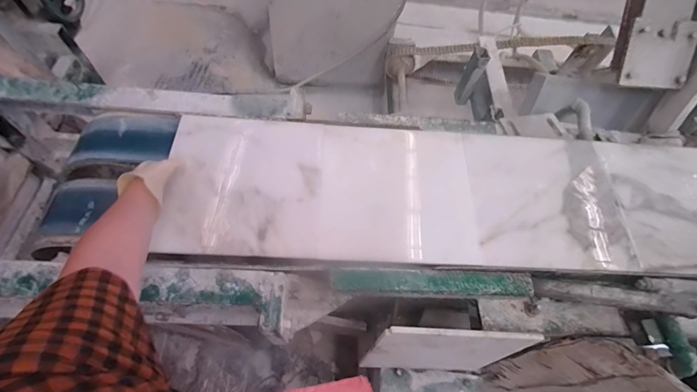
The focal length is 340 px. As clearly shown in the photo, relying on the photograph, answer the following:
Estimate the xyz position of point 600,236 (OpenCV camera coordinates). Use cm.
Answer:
(49.6, 7.9, 67.0)

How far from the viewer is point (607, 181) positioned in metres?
0.73

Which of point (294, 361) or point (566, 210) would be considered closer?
point (566, 210)

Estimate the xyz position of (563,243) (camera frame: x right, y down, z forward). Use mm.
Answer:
(414, 92, 655)

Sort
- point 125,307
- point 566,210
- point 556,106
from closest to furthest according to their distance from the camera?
point 125,307 < point 566,210 < point 556,106

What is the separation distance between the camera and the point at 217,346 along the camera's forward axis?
1.24 metres

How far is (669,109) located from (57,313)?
1236 millimetres

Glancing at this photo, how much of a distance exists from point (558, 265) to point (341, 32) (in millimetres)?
1353

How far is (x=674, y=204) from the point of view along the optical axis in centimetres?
71.3

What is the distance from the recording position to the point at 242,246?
1.993ft

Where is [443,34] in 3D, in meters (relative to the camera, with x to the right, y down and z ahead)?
(0.600, -1.027, 2.162)

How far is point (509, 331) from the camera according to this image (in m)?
0.64

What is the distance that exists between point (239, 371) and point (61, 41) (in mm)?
1368

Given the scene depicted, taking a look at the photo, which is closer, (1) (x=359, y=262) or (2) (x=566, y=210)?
(1) (x=359, y=262)

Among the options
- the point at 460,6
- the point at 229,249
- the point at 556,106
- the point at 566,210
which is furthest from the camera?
the point at 460,6

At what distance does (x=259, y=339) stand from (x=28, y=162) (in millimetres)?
990

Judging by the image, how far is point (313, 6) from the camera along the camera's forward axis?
1.48 metres

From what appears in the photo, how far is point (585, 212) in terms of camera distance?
0.69 m

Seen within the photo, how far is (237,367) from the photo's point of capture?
1209 mm

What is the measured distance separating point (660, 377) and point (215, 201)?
2.755ft

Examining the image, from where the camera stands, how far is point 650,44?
0.83m

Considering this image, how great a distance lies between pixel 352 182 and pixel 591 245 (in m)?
0.48

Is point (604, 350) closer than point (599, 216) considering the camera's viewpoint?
Yes
